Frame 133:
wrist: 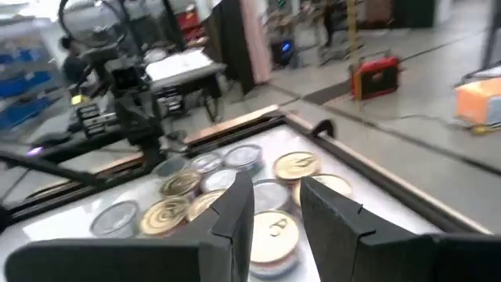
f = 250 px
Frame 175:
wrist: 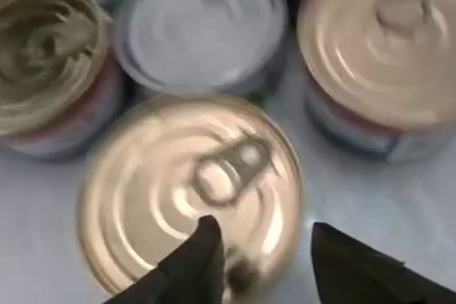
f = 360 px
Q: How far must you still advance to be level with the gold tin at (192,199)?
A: roughly 2.7 cm
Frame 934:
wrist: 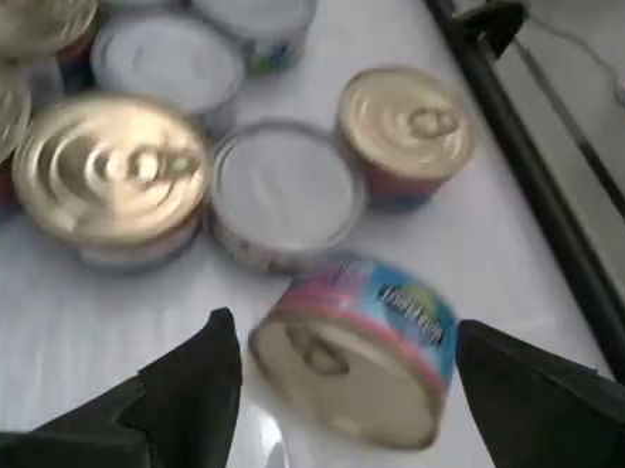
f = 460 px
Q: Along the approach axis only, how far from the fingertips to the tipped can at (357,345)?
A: roughly 4.6 cm
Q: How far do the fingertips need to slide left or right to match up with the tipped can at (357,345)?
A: right 0.6 cm
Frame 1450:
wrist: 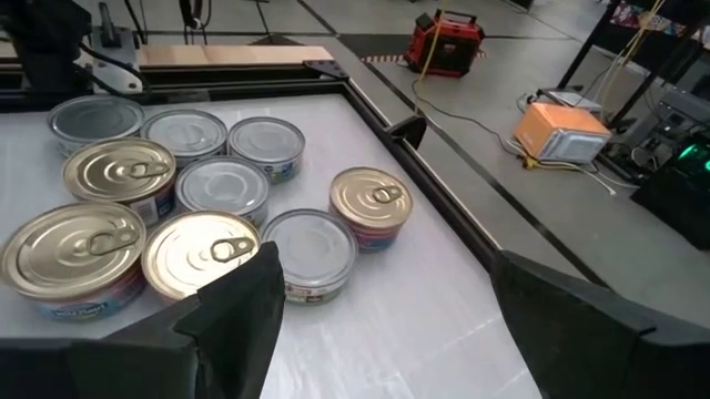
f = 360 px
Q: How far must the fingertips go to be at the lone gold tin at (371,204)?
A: roughly 25.1 cm
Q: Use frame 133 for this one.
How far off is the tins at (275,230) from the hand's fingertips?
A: roughly 26.0 cm
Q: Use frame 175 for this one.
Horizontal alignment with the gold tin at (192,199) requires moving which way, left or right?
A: left
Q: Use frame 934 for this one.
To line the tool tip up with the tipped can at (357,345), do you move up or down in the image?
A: down
